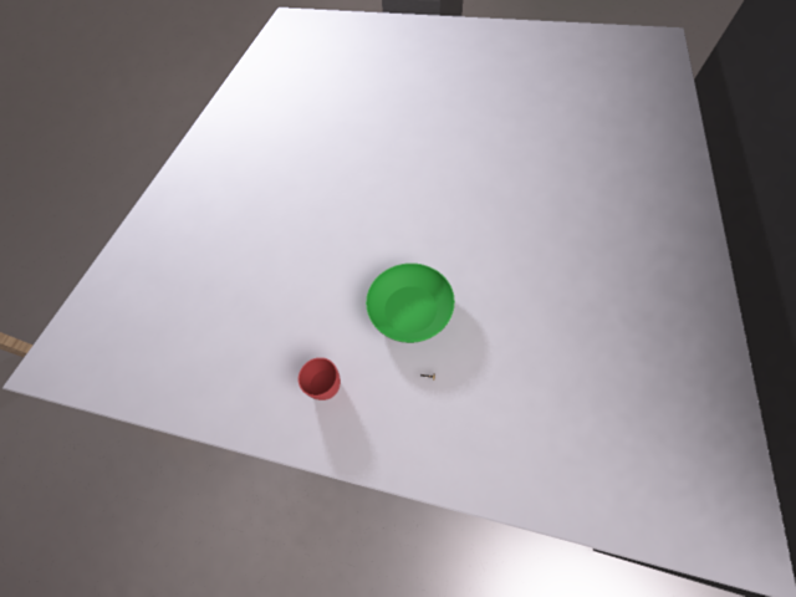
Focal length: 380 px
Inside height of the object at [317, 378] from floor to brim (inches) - 1.5 inches
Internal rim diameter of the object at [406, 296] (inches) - 5.0 inches
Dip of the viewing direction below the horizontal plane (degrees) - 61 degrees
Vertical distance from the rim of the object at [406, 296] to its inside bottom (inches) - 1.1 inches
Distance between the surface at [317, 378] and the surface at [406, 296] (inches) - 7.0 inches
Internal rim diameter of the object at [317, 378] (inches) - 1.9 inches
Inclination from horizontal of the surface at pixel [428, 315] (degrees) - 1 degree
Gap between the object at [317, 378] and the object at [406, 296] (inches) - 3.0 inches
